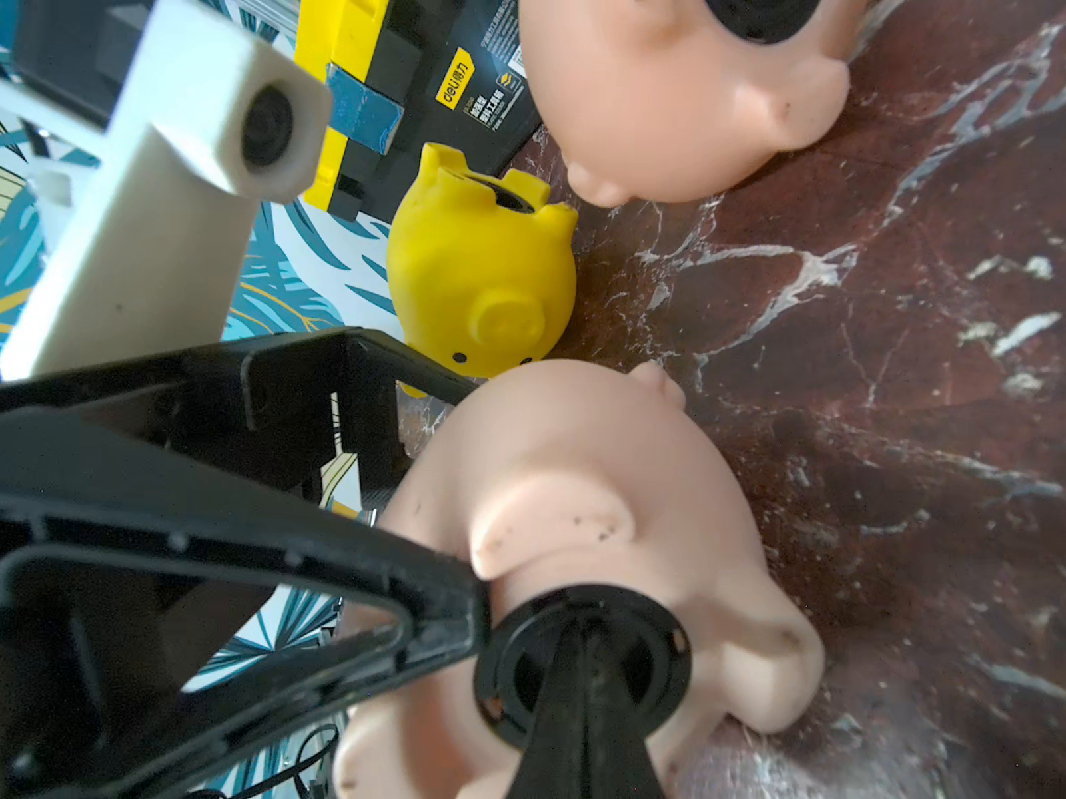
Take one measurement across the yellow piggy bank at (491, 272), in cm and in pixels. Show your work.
Real span ≈ 9.7 cm
Edge pixels: (389, 238), (573, 301)
Span in pixels = sqrt((573 - 389)^2 + (301 - 238)^2) = 194 px
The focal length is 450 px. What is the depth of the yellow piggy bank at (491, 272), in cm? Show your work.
Distance from the camera = focal length * real span / span in pixels = 450 * 9.7 / 194 = 22.5 cm
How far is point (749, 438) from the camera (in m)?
0.150
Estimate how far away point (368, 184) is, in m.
0.467
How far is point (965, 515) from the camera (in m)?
0.101
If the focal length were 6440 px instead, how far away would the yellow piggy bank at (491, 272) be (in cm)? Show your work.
Distance from the camera = focal length * real span / span in pixels = 6440 * 9.7 / 194 = 322.0 cm
